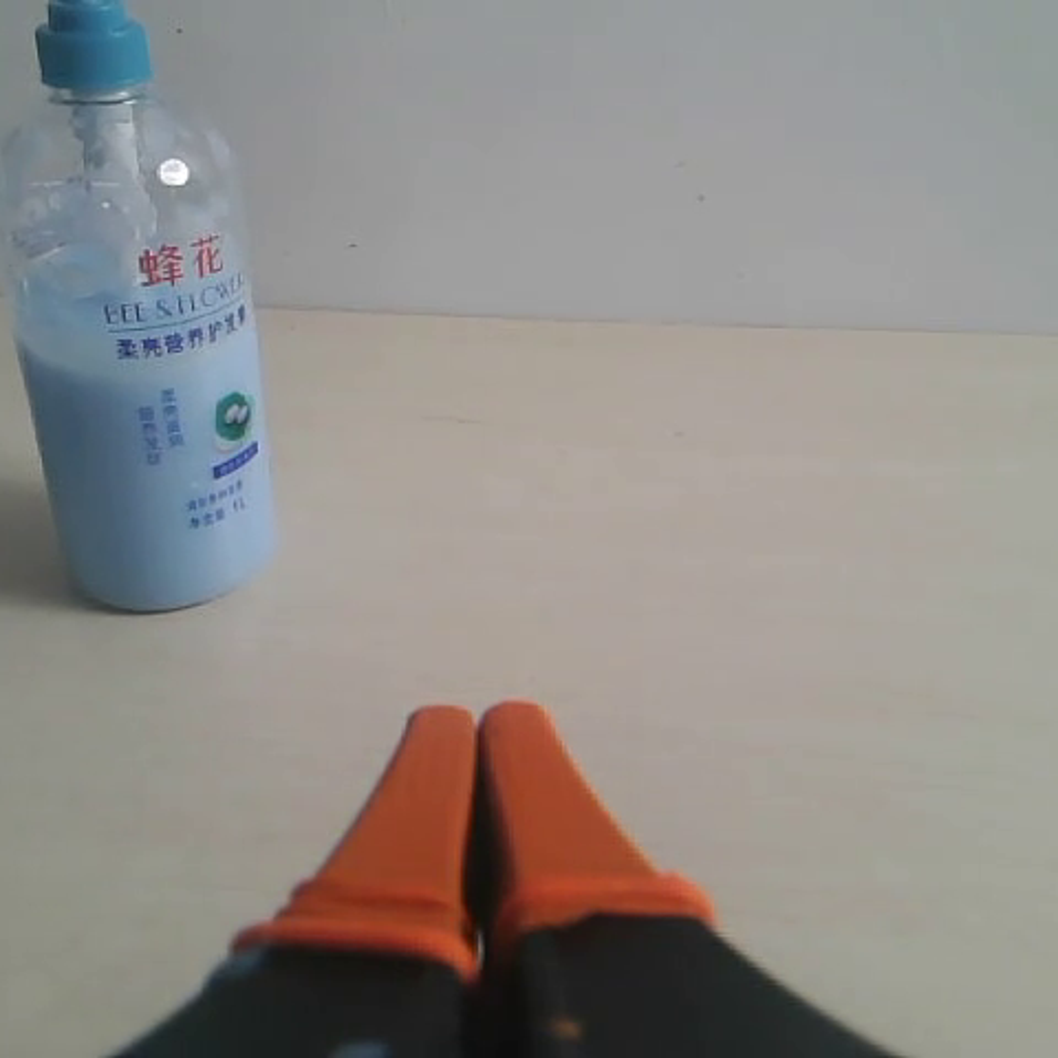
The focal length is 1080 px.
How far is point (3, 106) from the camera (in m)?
0.641
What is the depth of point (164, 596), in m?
0.422
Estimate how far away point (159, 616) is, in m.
0.428
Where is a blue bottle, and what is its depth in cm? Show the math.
Position in the image: (142, 375)
Edges: (13, 320), (249, 285)
Size in pixels = √((249 - 13)² + (320 - 285)²) = 239 px
Real size ≈ 8.0 cm
Depth = focal length · real size / size in pixels = 1080 · 8.0 / 239 = 36.2 cm
